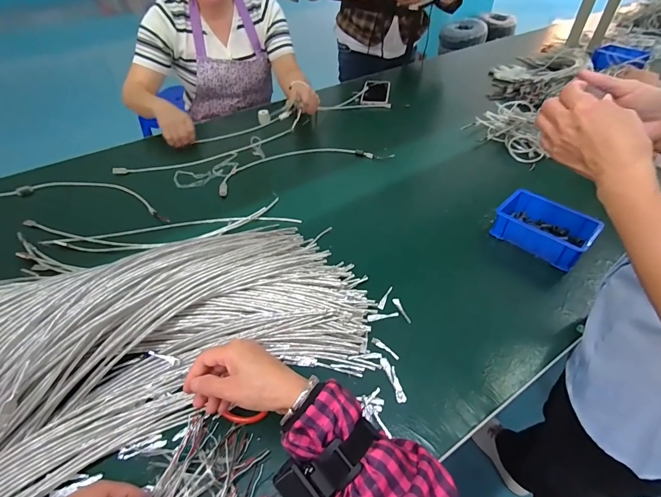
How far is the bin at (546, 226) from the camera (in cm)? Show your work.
Endpoints: (499, 205), (588, 249)
Real size ≈ 17.4 cm
Size in the image = √((588 − 499)² + (249 − 205)²) = 99 px
Focal length ≈ 350 px
Distance from the camera = focal length × real size ÷ size in the image = 350 × 17.4 ÷ 99 = 61.5 cm
